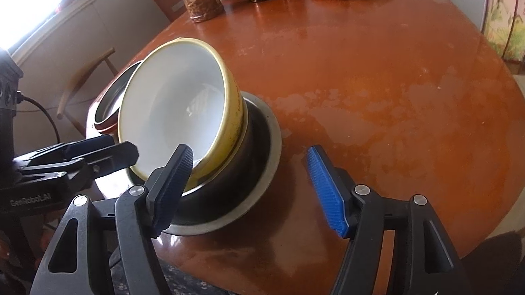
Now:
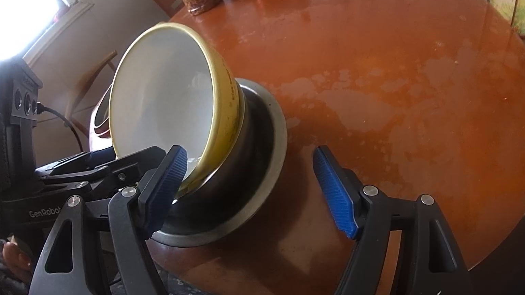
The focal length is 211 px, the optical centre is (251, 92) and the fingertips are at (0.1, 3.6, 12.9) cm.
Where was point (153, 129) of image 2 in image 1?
[158, 131]
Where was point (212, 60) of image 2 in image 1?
[226, 76]
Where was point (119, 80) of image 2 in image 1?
[132, 84]
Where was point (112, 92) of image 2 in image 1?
[125, 94]
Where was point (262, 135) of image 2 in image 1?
[259, 142]
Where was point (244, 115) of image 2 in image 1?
[247, 124]
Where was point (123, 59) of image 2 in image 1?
[140, 65]
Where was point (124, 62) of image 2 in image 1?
[139, 69]
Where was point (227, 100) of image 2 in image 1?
[234, 111]
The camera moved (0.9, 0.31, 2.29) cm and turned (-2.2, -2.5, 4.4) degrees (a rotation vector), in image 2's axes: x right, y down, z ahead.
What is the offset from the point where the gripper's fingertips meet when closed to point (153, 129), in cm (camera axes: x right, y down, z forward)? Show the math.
In image 1: (158, 131)
Lens distortion: too large to triangulate
Depth by eye ≈ 16.7 cm
Right of the camera ≈ -8.6 cm
Down from the camera ≈ 3.2 cm
Offset = (right, down, depth) - fingertips = (-8.6, 3.2, 16.7) - (0.1, 3.6, 12.9) = (-8.7, -0.4, 3.8) cm
Is that point where the fingertips would close? no
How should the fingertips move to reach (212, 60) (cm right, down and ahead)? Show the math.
In image 1: (226, 76)
Lens distortion: small
Without the rotation = (226, 76) rotated by (2.2, 2.5, -4.4) degrees = (234, 70)
Parallax in x = 234 - 212 = 22 px
Pixels from centre = 234 - 251 = -17 px
Depth = (focal length × move right - pixels from centre × move ahead) / parallax = (211 × 0.9 - (-17) × 2.29) / 22 = (189.9 - (-38.93)) / 22 = 228.83 / 22 = 10.4 cm
Right of the camera = (x - centre x) × depth / focal length = (212 - 251) × 10.4 / 211 = -1.9 cm
Down from the camera = (y - centre y) × depth / focal length = (60 - 92) × 10.4 / 211 = -1.6 cm
Offset = (right, down, depth) - fingertips = (-1.9, -1.6, 10.4) - (0.1, 3.6, 12.9) = (-2.0, -5.2, -2.5) cm
Is that point where the fingertips would close? no
